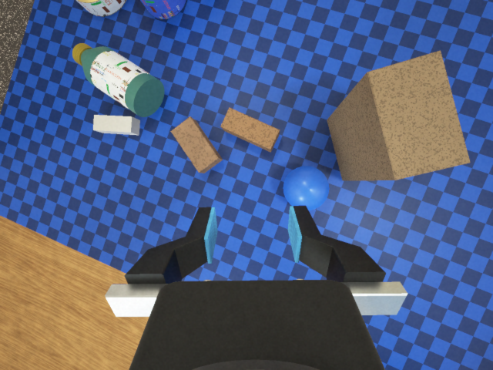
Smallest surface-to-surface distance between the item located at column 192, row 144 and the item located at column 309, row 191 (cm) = 9.3
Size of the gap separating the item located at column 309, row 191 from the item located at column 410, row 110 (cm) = 2.5
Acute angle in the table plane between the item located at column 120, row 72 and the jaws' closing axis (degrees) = 35
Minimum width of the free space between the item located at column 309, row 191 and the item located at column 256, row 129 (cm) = 3.9
